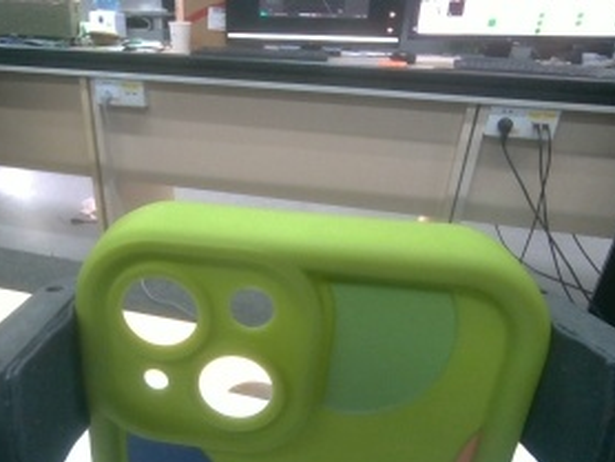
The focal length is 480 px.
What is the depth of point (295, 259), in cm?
6.6
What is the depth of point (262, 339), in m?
0.070
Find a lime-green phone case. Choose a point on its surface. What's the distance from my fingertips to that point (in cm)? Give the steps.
Where the fingertips would meet: pixel (283, 294), depth ≈ 11.2 cm
Lime-green phone case: pixel (315, 403), depth ≈ 7.2 cm
Forward = object depth - fingertip depth = 7.2 - 11.2 = -4.0 cm
Right of the fingertips ≈ 0.2 cm
Down from the fingertips ≈ 1.4 cm
Distance = √(forward² + right² + down²) = √((-4.0)² + 0.2² + 1.4²) = 4.2 cm
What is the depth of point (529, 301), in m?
0.065
